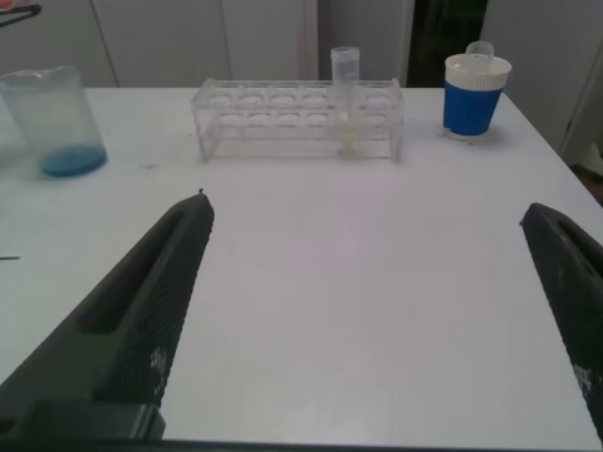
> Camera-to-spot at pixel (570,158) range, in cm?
159.2 cm.
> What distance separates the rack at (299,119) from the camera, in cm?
50.5 cm.
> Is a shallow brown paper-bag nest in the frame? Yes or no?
No.
